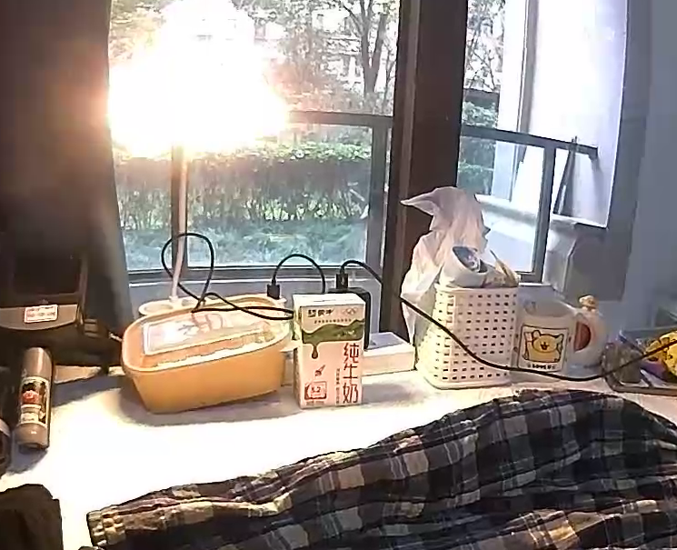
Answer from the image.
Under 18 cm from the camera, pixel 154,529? no
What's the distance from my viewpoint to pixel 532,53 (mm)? 2811 mm
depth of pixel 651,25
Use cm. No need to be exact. 207 cm
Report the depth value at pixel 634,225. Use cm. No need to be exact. 227 cm
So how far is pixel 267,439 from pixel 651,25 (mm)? 2525 mm
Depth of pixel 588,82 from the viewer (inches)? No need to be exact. 94 in
